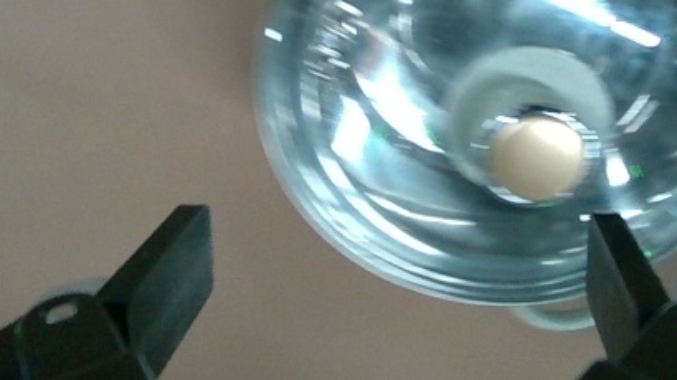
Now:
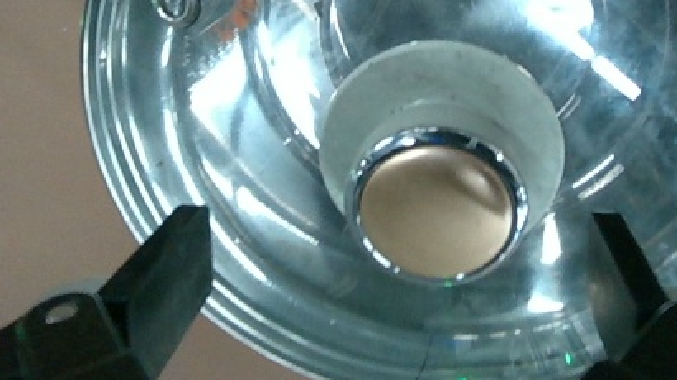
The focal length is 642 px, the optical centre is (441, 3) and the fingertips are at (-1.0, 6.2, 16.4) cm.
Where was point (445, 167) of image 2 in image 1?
[536, 133]
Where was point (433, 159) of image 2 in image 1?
[524, 126]
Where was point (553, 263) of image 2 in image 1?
[618, 183]
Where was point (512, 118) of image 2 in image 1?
[569, 87]
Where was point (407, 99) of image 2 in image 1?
[497, 92]
